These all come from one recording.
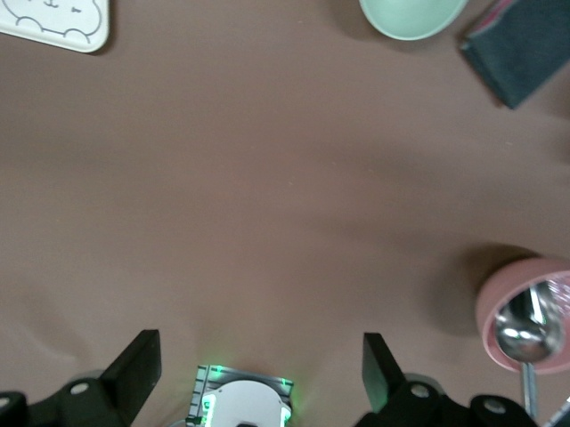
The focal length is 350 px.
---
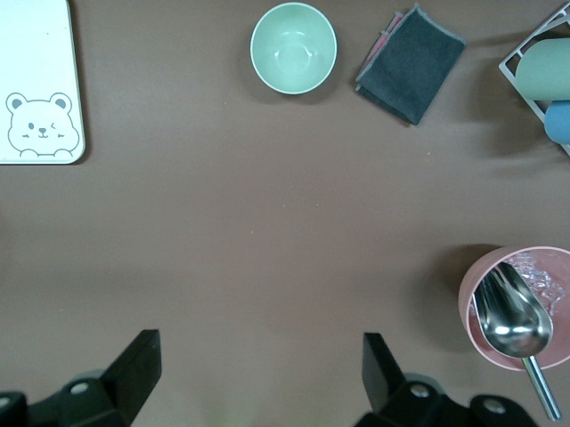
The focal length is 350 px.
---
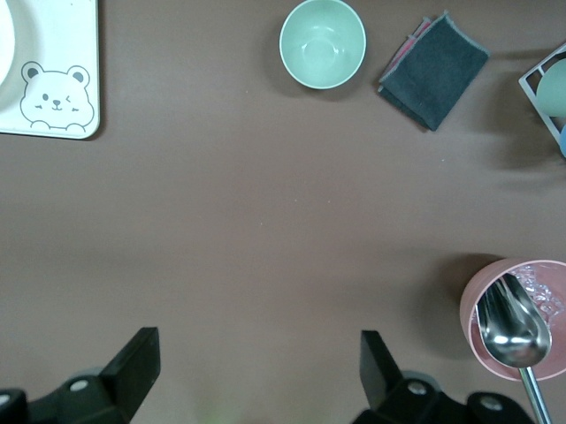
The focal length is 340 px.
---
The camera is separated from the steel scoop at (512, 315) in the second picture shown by fifty-three centimetres.
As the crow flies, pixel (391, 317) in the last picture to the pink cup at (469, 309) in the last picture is thirteen centimetres.
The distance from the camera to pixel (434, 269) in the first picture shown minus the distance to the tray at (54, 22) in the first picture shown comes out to fifteen centimetres.
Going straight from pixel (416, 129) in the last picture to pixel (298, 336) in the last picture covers forty-one centimetres.
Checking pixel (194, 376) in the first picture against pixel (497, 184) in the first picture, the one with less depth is pixel (497, 184) in the first picture.
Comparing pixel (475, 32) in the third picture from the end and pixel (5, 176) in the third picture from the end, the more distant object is pixel (5, 176) in the third picture from the end.
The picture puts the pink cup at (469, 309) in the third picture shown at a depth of fifty-two centimetres.
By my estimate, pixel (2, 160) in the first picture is fifty centimetres from the camera.
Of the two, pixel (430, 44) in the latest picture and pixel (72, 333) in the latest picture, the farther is pixel (72, 333) in the latest picture.
